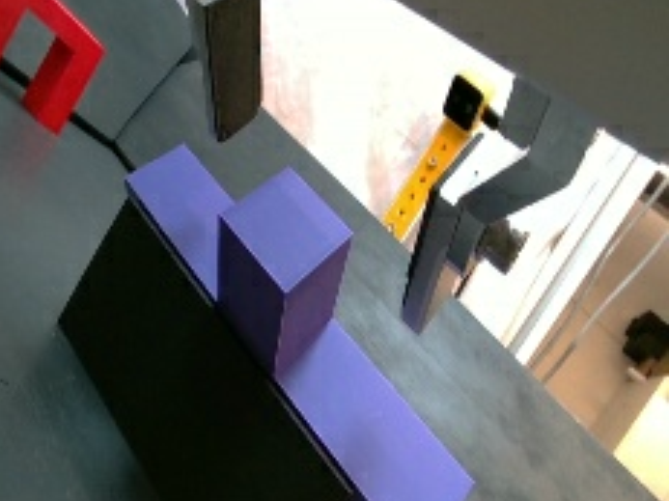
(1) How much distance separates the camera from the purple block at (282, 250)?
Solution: From the lens, the purple block at (282, 250) is about 13.5 cm away.
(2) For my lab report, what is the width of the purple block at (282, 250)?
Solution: The purple block at (282, 250) is roughly 4.6 cm across.
